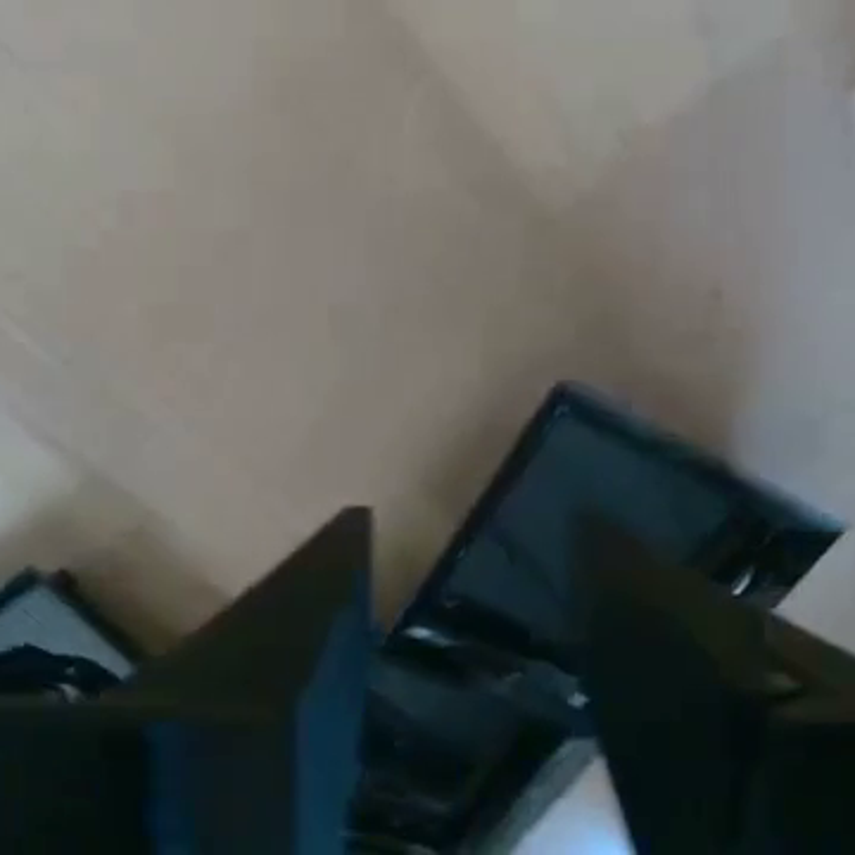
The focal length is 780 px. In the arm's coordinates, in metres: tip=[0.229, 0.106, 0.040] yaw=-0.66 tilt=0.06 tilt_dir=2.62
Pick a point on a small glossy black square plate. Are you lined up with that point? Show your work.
Small glossy black square plate: at (609, 559)
Where the gripper would land: (471, 521)
Offset right in the image ≈ 0.015 m
Offset up in the image ≈ 0.010 m, ignoring height (the point only appears below the landing spot because of the viewpoint)
Image right, in the arm's axes = (cos(yaw), sin(yaw)) = (cos(-0.66), sin(-0.66)) = (0.790, -0.613)
Image up, in the arm's axes = (-sin(yaw), cos(yaw)) = (0.613, 0.790)
Move = offset right × image right + offset up × image up = 0.015 × (0.790, -0.613) + 0.010 × (0.613, 0.790) = (0.018, -0.001) m
Target = tip + move = (0.229, 0.106) + (0.018, -0.001) = (0.247, 0.105) m
Length of the move = √(0.018² + (-0.001)²) = 0.018 m
Lined up (within 0.02 m)? 0.018 < 0.02, so yes
